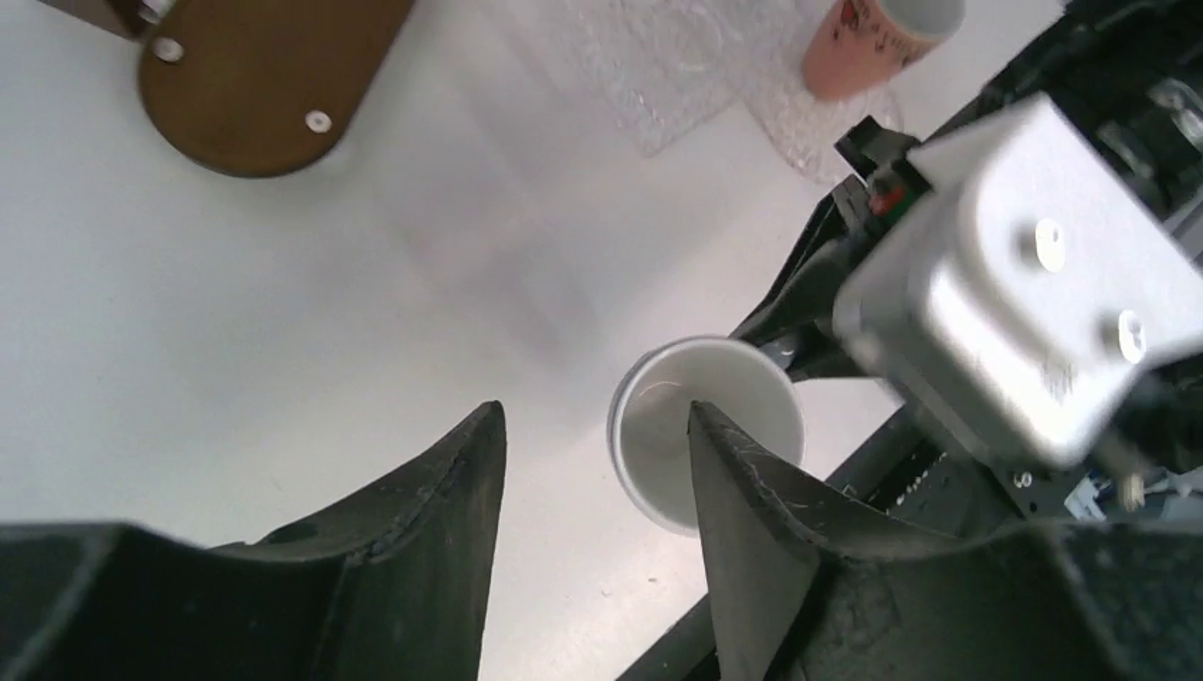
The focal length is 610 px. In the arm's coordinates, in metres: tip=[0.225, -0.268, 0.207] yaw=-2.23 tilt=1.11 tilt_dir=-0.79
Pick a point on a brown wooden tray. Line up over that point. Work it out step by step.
Brown wooden tray: at (264, 81)
Where the gripper would land: (509, 448)
Offset right in the image ≈ -0.134 m
Offset up in the image ≈ 0.185 m
Image right, in the arm's axes = (cos(yaw), sin(yaw)) = (cos(-2.23), sin(-2.23)) = (-0.612, -0.790)
Image up, in the arm's axes = (-sin(yaw), cos(yaw)) = (0.790, -0.612)
Move = offset right · image right + offset up · image up = -0.134 · (-0.612, -0.790) + 0.185 · (0.790, -0.612) = (0.228, -0.007) m
Target = tip + move = (0.225, -0.268) + (0.228, -0.007) = (0.453, -0.275) m
Length of the move = √(0.228² + (-0.007)²) = 0.228 m
Lined up before moving (within 0.02 m)? 0.228 ≥ 0.02, so no
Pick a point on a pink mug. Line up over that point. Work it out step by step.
Pink mug: at (878, 34)
Where the gripper would land: (509, 448)
Offset right in the image ≈ 0.199 m
Offset up in the image ≈ 0.236 m
Image right, in the arm's axes = (cos(yaw), sin(yaw)) = (cos(-2.23), sin(-2.23)) = (-0.612, -0.790)
Image up, in the arm's axes = (-sin(yaw), cos(yaw)) = (0.790, -0.612)
Move = offset right · image right + offset up · image up = 0.199 · (-0.612, -0.790) + 0.236 · (0.790, -0.612) = (0.065, -0.302) m
Target = tip + move = (0.225, -0.268) + (0.065, -0.302) = (0.290, -0.570) m
Length of the move = √(0.065² + (-0.302)²) = 0.309 m
Lined up before moving (within 0.02 m)? 0.309 ≥ 0.02, so no
